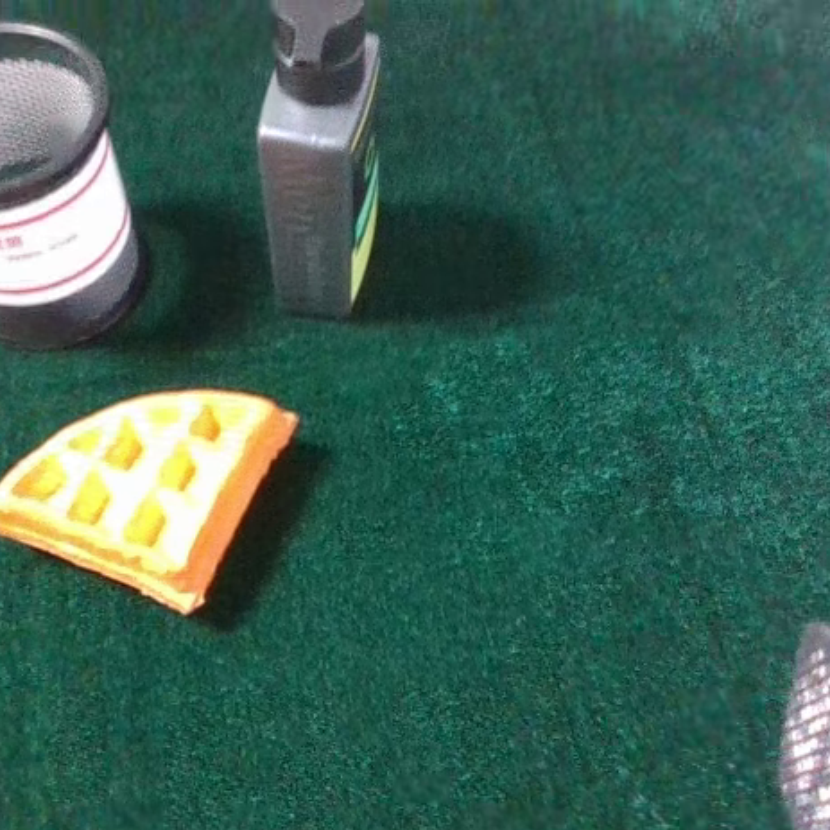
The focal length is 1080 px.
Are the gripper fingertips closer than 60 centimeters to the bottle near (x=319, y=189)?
Yep
